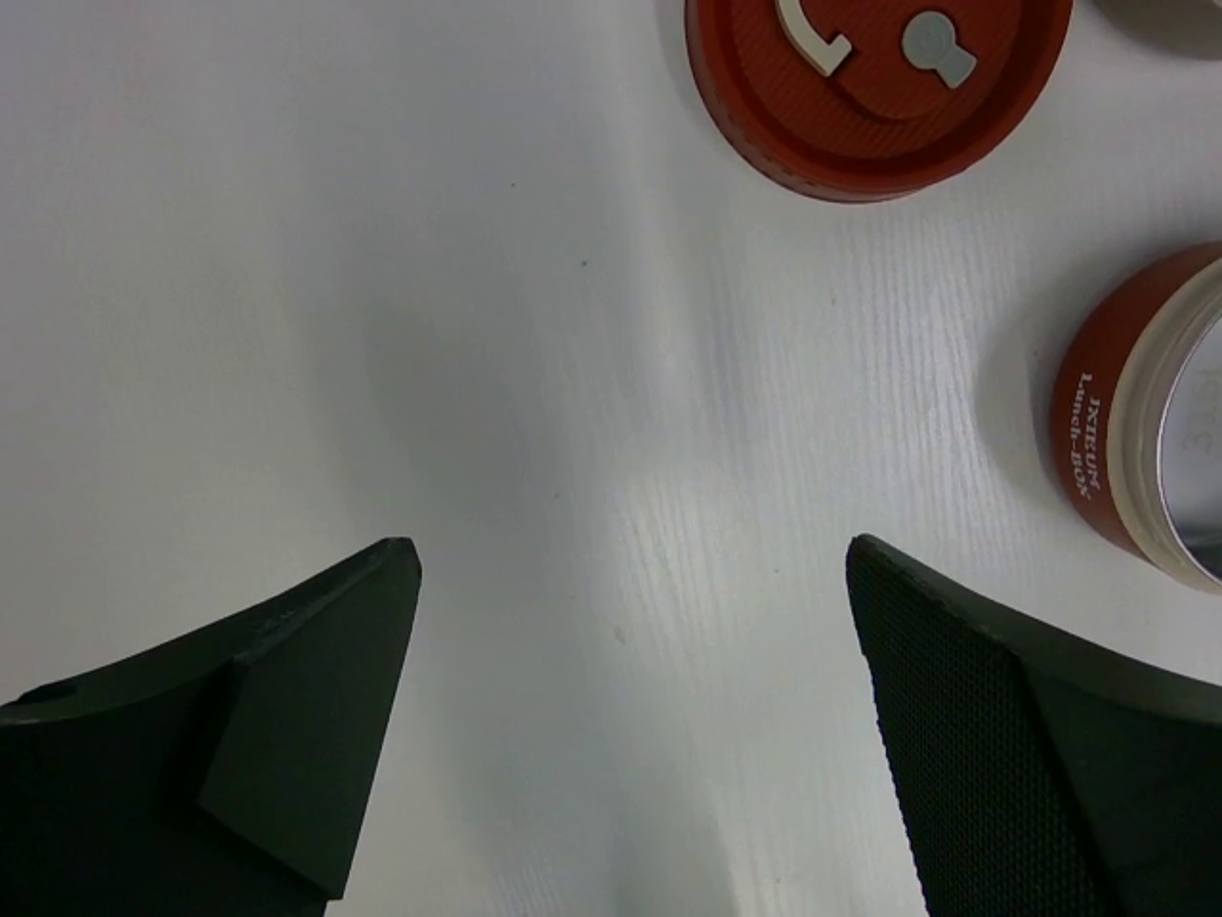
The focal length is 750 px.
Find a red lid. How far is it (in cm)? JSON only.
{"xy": [927, 86], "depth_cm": 22.6}
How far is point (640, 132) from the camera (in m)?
0.240
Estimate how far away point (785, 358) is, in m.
0.258
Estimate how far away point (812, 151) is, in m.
0.232
